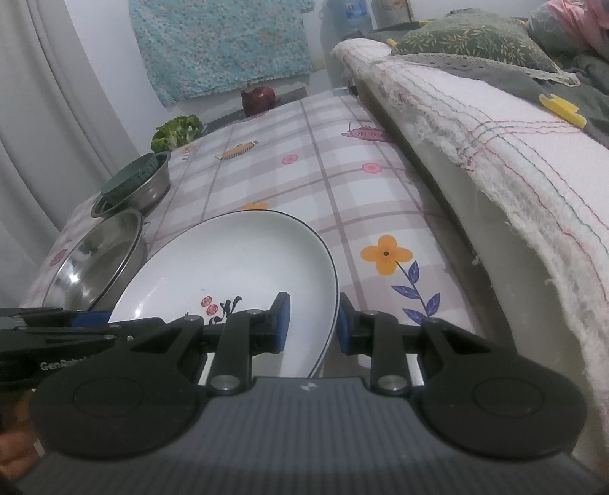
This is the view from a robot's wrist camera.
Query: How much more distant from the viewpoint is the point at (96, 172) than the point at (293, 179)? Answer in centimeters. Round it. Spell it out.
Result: One hundred seventeen centimetres.
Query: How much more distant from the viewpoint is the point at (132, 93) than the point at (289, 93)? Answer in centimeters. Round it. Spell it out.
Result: Eighty-one centimetres.
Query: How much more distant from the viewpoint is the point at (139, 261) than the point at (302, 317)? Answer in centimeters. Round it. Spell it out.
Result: Eleven centimetres.
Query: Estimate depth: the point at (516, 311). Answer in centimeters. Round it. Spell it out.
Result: Twelve centimetres.
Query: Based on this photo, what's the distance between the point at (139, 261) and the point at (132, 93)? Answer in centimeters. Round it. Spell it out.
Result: Two hundred centimetres.
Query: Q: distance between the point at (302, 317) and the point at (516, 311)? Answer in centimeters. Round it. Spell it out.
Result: Twelve centimetres.
